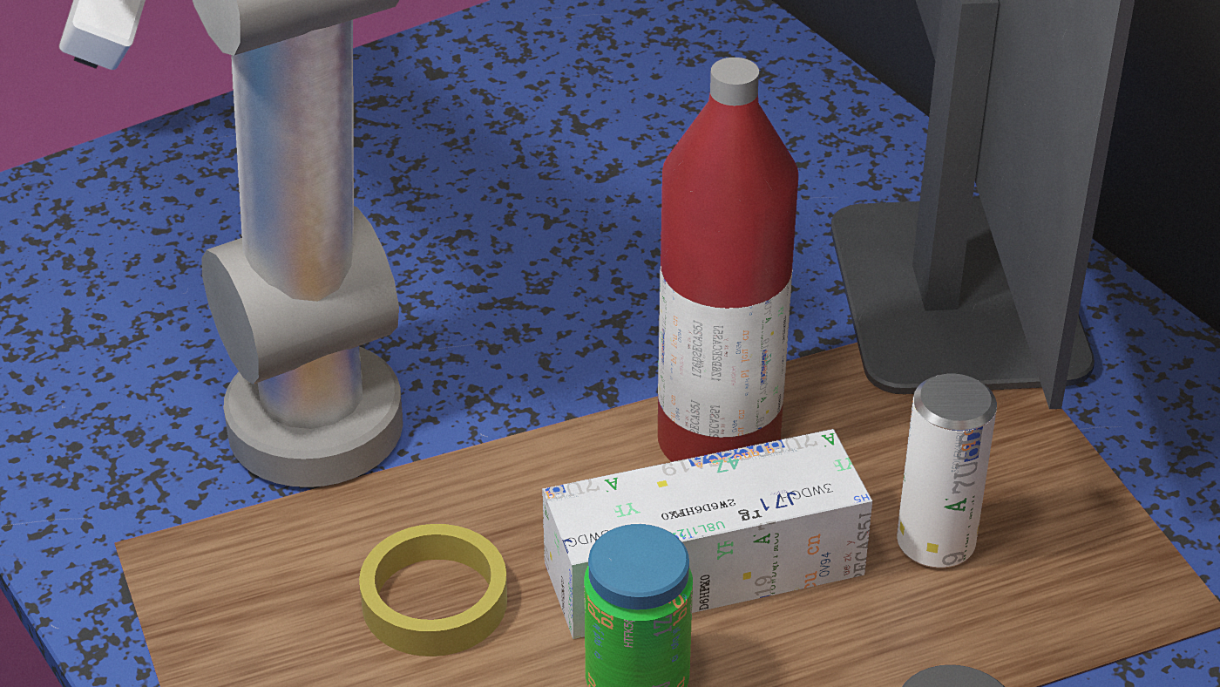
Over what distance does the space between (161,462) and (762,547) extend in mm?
438

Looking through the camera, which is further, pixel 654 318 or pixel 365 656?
pixel 654 318

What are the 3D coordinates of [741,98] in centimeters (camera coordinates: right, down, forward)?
(8.1, -15.2, 139.0)

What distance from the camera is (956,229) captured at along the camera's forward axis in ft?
5.372

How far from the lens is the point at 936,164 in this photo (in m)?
1.620

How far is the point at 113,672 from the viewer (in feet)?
4.702

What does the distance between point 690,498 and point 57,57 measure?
1.886 meters

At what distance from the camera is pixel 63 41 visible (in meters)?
1.714

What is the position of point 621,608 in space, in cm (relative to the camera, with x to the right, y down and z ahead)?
(0.7, 15.9, 134.3)

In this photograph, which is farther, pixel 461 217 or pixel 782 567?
pixel 461 217

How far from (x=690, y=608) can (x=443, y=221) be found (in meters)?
0.527

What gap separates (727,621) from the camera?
146.4 centimetres

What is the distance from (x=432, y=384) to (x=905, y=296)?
1.197 feet

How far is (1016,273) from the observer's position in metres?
1.503

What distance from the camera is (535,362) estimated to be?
166.1 centimetres

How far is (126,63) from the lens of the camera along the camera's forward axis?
120.77 inches

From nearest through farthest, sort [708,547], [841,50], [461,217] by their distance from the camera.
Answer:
[708,547], [461,217], [841,50]
